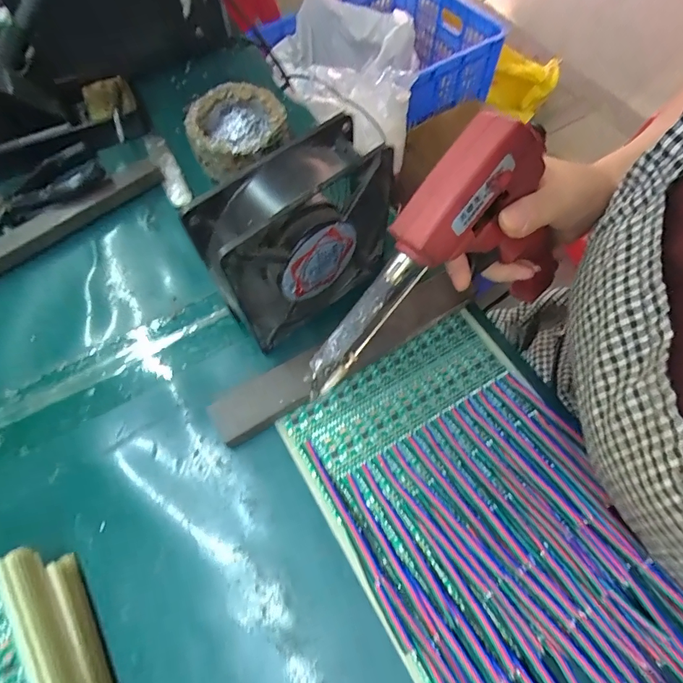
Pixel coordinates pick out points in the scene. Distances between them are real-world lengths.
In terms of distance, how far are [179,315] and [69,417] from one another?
0.335 ft

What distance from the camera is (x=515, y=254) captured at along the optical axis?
26.6 centimetres

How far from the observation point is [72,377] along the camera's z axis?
305 millimetres

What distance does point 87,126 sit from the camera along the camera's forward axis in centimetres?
38.3

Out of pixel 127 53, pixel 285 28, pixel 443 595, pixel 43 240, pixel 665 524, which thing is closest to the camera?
pixel 665 524

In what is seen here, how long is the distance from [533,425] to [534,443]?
0.012 metres

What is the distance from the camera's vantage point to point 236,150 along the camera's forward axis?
0.352m

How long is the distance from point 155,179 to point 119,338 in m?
0.150

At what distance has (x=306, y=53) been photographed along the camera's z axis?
1244 mm

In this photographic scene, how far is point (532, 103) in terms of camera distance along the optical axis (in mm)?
1316

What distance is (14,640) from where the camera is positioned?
20.3 cm

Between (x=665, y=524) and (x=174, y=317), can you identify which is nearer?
(x=665, y=524)

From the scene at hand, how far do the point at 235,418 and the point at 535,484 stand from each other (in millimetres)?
197

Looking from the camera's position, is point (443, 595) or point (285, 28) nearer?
point (443, 595)

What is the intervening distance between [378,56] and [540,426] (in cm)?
96.7

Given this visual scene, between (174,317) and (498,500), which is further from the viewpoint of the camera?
(174,317)

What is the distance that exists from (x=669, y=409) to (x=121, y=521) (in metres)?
0.297

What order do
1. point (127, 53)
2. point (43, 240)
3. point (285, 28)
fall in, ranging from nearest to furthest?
point (43, 240), point (127, 53), point (285, 28)

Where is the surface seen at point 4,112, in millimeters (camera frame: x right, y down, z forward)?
(-276, -187, 343)

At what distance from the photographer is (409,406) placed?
29.3cm

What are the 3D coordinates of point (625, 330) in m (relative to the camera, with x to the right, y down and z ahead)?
(0.133, -0.005, 0.197)

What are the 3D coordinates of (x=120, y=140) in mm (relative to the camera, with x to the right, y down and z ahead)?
(-204, -186, 387)

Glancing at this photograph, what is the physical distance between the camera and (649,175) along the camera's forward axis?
210mm
